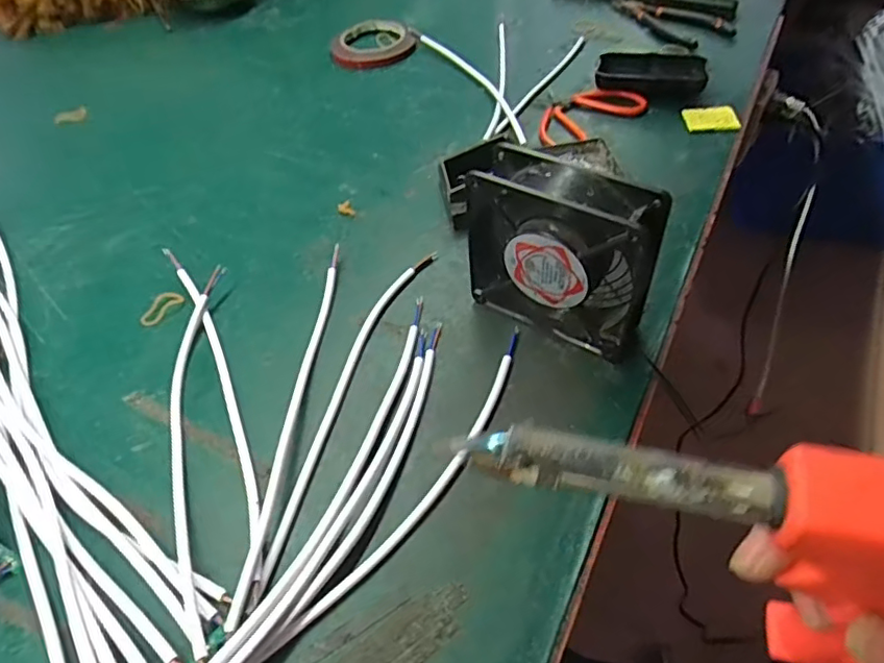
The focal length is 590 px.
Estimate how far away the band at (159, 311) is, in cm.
47.6
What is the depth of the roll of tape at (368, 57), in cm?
73.2
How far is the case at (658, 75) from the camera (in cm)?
61.8
